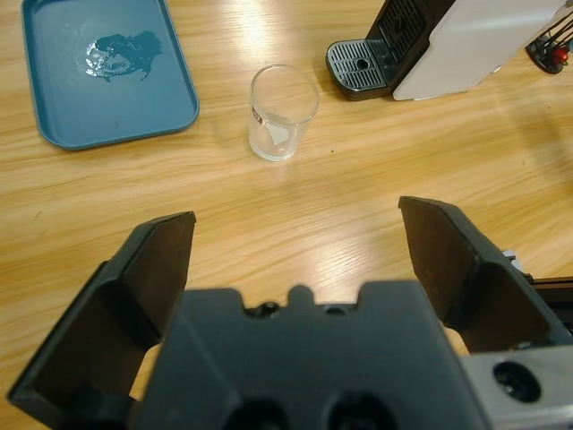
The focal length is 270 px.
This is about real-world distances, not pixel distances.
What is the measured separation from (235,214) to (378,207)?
0.634ft

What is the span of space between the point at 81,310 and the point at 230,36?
0.427 metres

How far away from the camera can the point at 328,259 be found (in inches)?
13.13

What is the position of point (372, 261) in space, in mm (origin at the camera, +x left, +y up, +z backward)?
(-105, -38, -347)

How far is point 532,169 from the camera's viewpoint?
45.7 centimetres

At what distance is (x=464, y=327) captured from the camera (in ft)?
0.279

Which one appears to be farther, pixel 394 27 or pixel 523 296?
pixel 394 27

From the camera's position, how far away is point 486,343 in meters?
0.076

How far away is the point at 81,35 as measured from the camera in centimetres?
32.1

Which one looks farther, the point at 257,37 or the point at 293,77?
the point at 257,37

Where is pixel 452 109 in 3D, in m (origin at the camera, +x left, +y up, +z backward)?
(-0.267, 0.204, -0.442)

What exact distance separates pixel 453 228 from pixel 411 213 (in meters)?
0.029

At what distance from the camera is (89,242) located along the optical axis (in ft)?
0.909

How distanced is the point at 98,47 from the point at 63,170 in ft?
0.547

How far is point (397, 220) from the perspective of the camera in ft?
1.214

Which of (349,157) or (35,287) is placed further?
(349,157)

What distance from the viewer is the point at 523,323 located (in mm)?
64

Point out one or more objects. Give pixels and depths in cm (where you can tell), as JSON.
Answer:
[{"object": "counter", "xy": [358, 206], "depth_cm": 36.0}, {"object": "glass", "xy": [282, 112]}]
